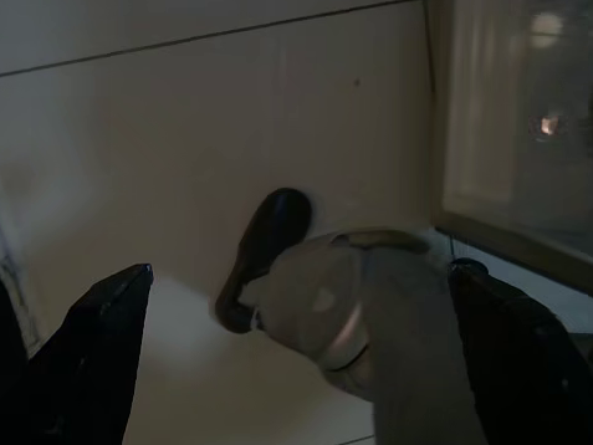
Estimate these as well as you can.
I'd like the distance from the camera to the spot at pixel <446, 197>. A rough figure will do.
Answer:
0.60 m
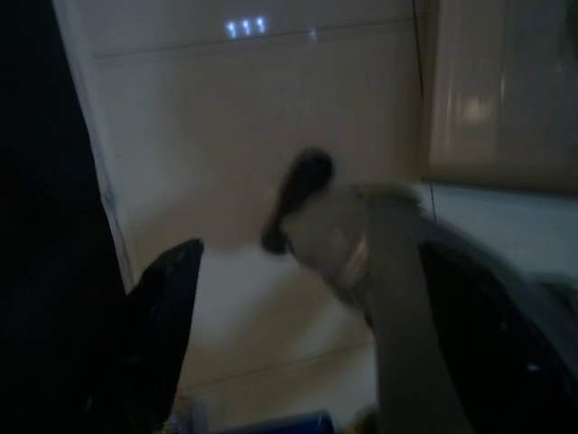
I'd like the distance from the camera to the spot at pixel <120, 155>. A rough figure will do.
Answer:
0.57 m
